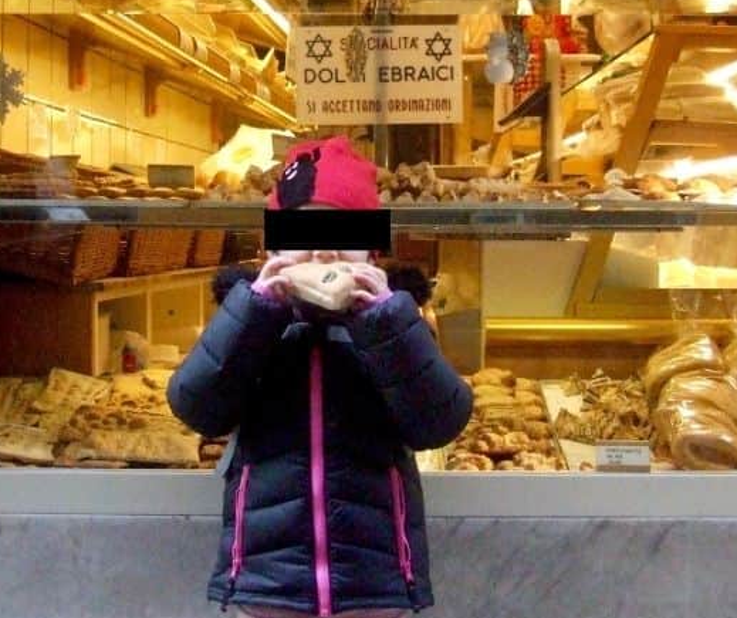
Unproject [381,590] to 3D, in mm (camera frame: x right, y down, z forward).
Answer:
(19, 401, 1469)

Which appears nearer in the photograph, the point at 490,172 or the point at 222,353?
the point at 222,353

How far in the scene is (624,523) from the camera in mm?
1871

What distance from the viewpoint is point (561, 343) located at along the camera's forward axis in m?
2.44

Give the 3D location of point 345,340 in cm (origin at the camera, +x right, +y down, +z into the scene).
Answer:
(-3, 5, 150)

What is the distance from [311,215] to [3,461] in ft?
2.93

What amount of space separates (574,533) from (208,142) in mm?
1177

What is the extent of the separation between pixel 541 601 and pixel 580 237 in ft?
2.48

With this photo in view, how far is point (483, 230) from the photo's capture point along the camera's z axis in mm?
2020

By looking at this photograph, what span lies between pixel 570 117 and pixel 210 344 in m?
1.53

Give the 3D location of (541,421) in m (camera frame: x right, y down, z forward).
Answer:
(0.37, 0.24, 2.17)

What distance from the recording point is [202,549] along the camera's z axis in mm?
1895

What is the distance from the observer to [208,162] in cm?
221

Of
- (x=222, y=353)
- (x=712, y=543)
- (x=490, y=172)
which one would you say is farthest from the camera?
(x=490, y=172)

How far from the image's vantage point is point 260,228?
2.01 m

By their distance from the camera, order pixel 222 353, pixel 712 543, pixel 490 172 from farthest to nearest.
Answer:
pixel 490 172 → pixel 712 543 → pixel 222 353

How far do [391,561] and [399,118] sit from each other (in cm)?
99

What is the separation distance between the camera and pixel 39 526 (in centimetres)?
190

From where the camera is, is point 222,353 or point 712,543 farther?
point 712,543

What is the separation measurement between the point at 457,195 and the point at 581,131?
694 millimetres

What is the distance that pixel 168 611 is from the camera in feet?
6.26

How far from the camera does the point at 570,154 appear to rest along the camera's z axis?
2.46 meters

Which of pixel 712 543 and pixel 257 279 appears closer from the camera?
pixel 257 279
